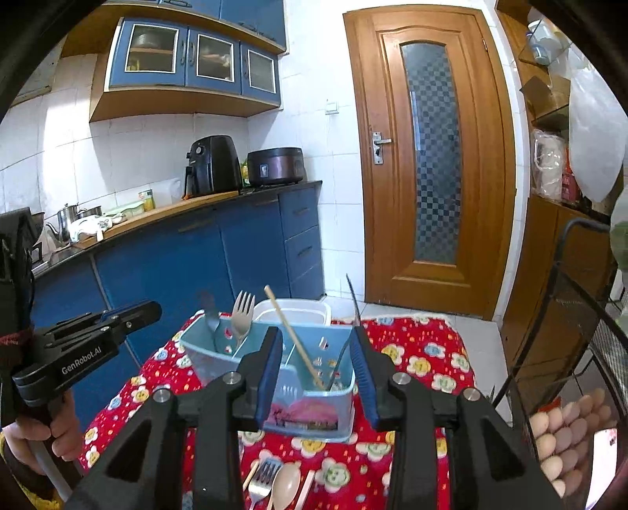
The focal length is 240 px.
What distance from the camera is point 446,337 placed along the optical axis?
376 mm

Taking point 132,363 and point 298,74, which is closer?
point 132,363

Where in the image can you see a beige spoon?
(287, 487)

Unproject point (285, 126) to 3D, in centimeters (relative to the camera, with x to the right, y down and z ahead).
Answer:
(-18.5, -93.3, 133.0)

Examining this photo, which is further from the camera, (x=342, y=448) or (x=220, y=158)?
(x=220, y=158)

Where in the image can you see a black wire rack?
[589, 337]

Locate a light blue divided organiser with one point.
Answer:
(204,345)

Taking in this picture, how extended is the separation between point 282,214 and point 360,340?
1095mm

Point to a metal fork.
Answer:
(263, 479)

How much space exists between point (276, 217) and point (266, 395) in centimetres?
108.0

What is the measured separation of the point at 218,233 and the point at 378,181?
880 mm

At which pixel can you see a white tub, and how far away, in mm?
(293, 310), 405 mm

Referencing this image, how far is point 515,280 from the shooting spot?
0.929 m

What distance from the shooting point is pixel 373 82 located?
3.192 feet

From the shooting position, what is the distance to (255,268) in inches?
40.25

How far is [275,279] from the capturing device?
1.163 m

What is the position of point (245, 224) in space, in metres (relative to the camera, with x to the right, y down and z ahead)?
(-0.278, -0.192, 0.926)

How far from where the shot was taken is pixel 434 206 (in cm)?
114.2

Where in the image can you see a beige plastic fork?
(241, 314)

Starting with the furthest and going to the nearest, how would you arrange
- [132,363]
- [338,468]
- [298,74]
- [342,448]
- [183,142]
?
[298,74] → [183,142] → [132,363] → [342,448] → [338,468]

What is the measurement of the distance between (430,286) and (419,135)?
86.1 centimetres

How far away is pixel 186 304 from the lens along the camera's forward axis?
2.348ft

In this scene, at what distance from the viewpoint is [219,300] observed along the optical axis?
2.800 feet
